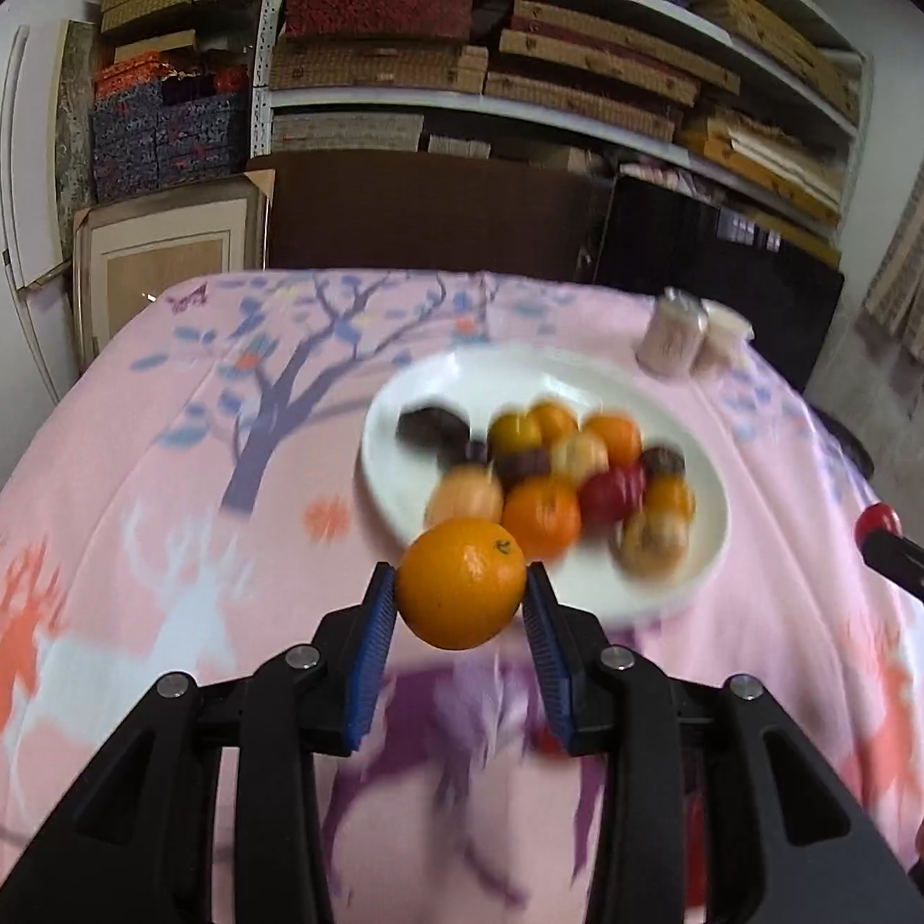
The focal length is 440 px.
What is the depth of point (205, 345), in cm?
38.0
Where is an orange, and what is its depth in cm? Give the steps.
Position in the image: (462, 578)
Opposite edges: (395, 584), (524, 584)
Size in pixels = 524 - 395 = 129 px
True size ≈ 3.3 cm
Depth = focal length · true size / size in pixels = 440 · 3.3 / 129 = 11.3 cm
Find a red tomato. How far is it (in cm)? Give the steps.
Position in the image: (608, 495)
Opposite edges: (609, 469), (616, 522)
Size in pixels = √((616 - 609)² + (522 - 469)²) = 53 px
True size ≈ 3.0 cm
Depth = focal length · true size / size in pixels = 440 · 3.0 / 53 = 24.9 cm
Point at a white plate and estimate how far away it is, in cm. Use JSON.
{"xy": [473, 379], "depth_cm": 35.0}
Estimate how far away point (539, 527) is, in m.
0.225
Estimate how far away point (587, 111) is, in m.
0.806
